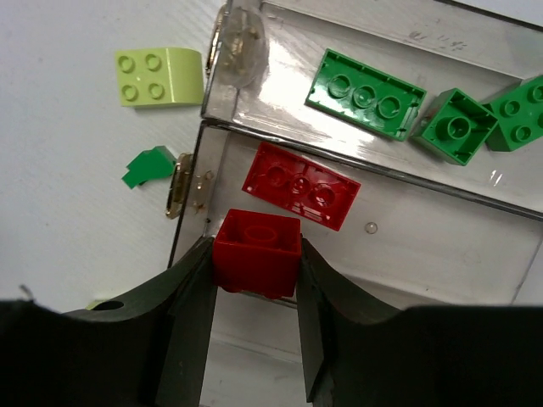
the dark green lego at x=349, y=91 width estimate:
0.032 m
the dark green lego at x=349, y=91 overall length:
0.064 m
